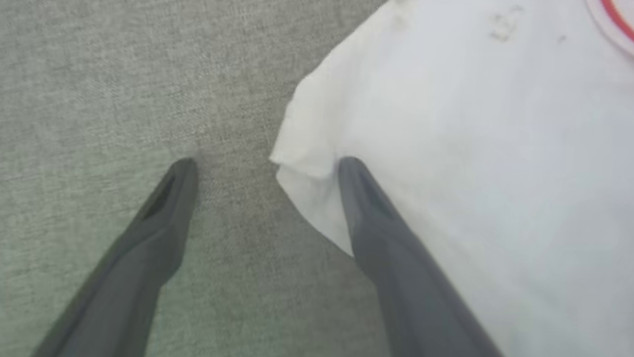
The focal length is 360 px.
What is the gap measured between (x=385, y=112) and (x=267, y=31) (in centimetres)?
4.5

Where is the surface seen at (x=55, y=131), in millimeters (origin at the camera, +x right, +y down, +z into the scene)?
(-81, -14, 102)

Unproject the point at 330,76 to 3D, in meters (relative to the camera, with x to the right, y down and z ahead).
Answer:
(0.004, -0.032, 0.108)

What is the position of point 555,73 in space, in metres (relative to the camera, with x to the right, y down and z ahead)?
(0.072, -0.032, 0.111)

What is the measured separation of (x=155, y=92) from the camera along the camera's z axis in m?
0.10

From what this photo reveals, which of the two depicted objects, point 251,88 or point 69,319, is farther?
point 251,88

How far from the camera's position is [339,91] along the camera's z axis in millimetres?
108

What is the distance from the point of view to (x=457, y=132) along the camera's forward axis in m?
0.11

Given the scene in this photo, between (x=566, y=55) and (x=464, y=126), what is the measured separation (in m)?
0.04

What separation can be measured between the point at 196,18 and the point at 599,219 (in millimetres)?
132

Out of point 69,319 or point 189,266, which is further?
point 189,266

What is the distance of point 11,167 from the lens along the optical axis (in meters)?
0.10

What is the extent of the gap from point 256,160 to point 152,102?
3.7cm

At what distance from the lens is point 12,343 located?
3.88 inches

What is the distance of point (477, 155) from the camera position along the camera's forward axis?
0.352 ft

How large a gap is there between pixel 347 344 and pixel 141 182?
7.6cm

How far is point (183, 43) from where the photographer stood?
106mm

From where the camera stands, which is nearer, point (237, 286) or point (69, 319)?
point (69, 319)

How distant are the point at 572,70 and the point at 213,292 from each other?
4.95 inches

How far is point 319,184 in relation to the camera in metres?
0.11

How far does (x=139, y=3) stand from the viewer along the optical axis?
0.11m
